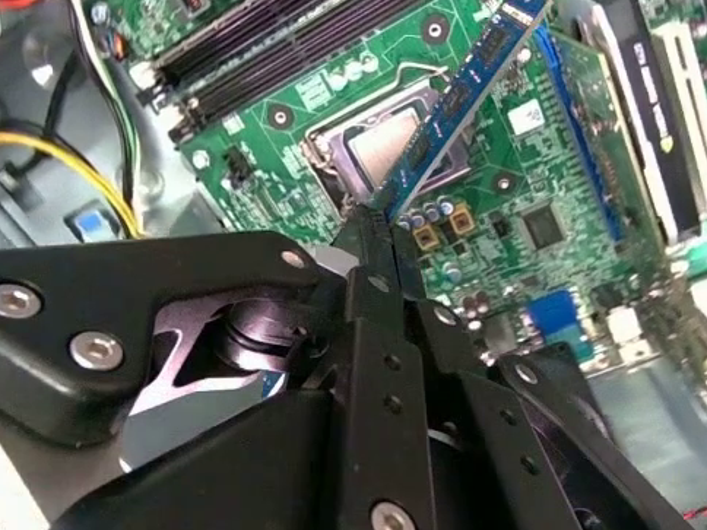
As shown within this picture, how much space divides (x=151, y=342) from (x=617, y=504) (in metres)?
0.081

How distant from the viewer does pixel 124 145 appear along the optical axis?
259 millimetres

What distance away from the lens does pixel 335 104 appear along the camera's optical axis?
0.255 m

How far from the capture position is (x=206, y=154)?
26.8 centimetres

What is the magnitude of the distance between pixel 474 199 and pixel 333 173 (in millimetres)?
67

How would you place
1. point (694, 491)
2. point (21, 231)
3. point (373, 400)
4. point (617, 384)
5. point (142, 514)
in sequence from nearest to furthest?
point (142, 514)
point (373, 400)
point (694, 491)
point (617, 384)
point (21, 231)

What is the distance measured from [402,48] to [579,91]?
7.3 centimetres

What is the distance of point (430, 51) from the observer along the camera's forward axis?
0.799ft

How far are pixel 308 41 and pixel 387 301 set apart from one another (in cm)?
15.6

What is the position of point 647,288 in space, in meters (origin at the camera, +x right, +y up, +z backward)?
(0.131, -0.010, -0.261)

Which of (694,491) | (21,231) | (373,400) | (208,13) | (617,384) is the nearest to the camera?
(373,400)

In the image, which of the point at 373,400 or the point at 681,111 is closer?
the point at 373,400

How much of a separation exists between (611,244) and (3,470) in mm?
275

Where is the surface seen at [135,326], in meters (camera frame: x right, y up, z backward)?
(-0.031, -0.009, -0.080)

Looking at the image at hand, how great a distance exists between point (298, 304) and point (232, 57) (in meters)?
0.165

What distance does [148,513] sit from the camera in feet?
0.197

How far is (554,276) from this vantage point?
293 mm

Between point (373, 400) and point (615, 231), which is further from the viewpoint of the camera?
point (615, 231)

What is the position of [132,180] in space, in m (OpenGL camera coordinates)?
(-0.103, 0.039, -0.265)

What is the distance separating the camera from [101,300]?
81mm

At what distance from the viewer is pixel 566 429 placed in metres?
0.110

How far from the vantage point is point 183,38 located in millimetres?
241

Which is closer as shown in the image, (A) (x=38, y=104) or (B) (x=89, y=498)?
(B) (x=89, y=498)
